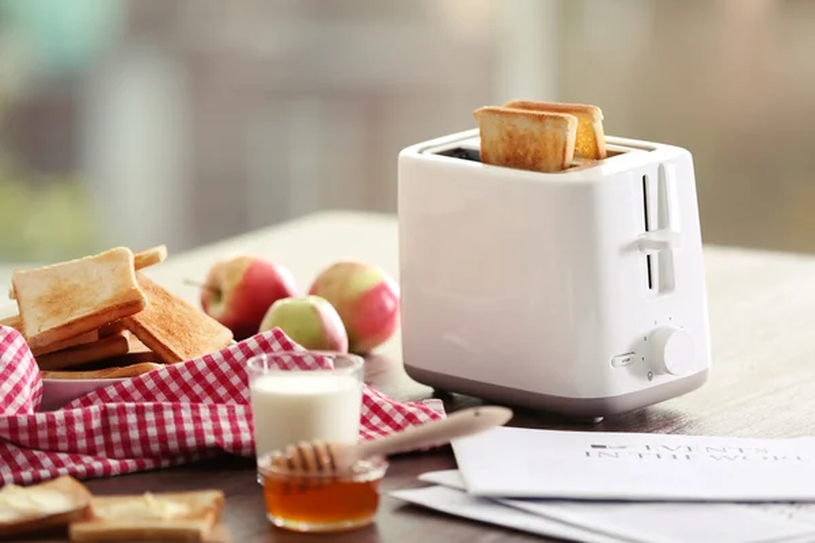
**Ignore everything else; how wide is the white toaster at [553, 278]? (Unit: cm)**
22.5 cm.

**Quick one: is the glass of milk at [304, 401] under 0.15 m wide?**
Yes.

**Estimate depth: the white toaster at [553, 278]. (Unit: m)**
1.568 m.

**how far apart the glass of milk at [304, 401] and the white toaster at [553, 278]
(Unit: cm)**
25.9 cm.

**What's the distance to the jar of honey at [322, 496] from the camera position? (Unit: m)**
1.373 m.

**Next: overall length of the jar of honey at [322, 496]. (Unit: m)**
0.071 m.

